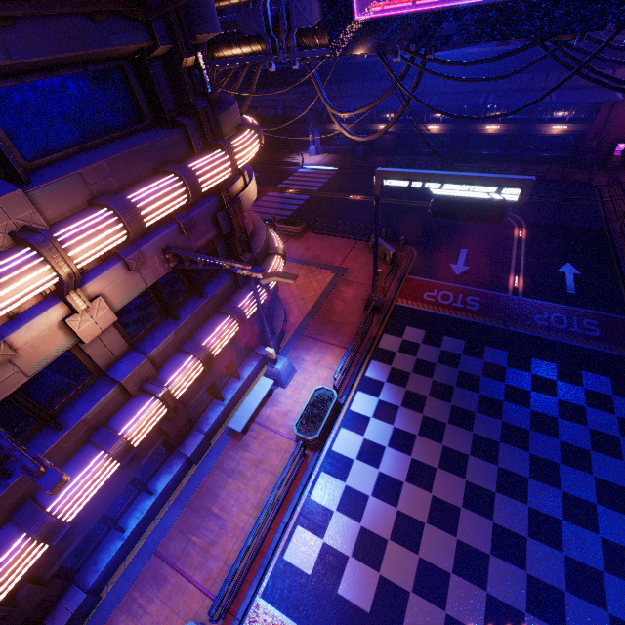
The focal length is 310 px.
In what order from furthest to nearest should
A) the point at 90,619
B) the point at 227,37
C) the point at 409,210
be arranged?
the point at 409,210 > the point at 227,37 > the point at 90,619

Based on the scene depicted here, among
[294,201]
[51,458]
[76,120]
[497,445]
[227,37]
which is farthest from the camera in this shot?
[294,201]

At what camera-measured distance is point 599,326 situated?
14.7 metres

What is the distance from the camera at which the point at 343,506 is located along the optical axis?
10461 millimetres

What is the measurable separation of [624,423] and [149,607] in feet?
55.2

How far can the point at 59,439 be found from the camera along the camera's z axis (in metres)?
7.19

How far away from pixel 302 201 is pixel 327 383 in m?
19.8

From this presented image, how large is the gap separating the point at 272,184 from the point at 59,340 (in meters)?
29.2

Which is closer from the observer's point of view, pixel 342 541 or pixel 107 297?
pixel 107 297

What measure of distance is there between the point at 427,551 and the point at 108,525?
9461 millimetres

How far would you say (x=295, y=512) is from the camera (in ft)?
34.4

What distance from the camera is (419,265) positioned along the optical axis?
64.4 feet

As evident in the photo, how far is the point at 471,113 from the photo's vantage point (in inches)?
1128

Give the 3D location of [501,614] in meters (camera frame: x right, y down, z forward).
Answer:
(4.98, 7.97, 8.24)

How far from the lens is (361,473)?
11.1 m

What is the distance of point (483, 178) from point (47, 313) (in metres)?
12.8

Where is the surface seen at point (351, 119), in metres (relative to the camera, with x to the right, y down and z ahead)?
(4.18, -20.91, 33.88)

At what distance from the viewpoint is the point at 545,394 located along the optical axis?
494 inches

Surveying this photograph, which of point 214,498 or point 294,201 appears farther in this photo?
point 294,201

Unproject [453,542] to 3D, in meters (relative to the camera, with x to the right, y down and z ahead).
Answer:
(4.27, 6.95, 9.45)

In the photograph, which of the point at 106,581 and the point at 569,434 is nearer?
the point at 106,581

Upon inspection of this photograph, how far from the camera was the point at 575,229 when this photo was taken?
20562mm

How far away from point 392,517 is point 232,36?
18921 millimetres
